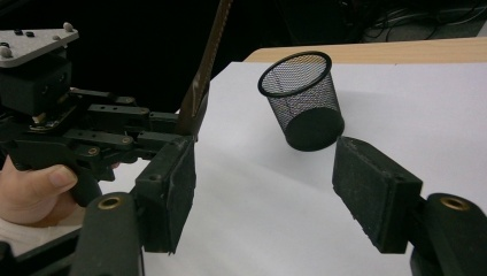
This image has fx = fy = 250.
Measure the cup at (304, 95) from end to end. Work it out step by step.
Actual span ~ 12.6 cm
Edges: (286, 57), (329, 144)
Span in pixels = sqrt((329 - 286)**2 + (144 - 57)**2) = 97 px
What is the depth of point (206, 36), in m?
1.404
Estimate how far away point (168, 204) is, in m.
0.069
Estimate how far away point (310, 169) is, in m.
0.309
